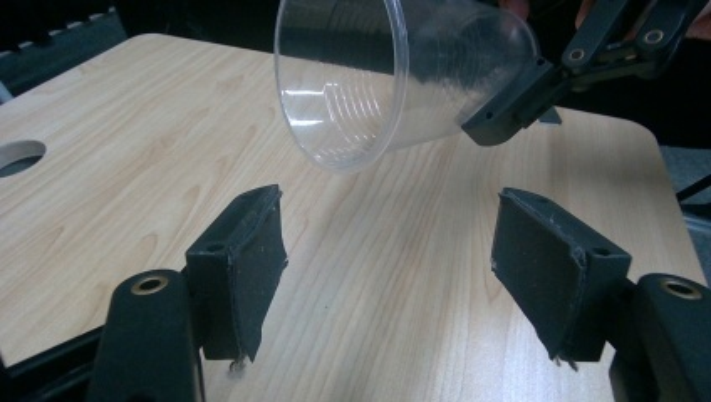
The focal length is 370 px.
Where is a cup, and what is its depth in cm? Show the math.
Pixel: (364, 87)
Edges: (277, 86), (505, 86)
Span in pixels = 505 - 277 = 228 px
Physical span ≈ 9.0 cm
Distance = focal length * physical span / span in pixels = 370 * 9.0 / 228 = 14.6 cm
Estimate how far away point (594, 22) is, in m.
0.13
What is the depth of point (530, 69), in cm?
14.2
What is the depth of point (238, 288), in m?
0.07
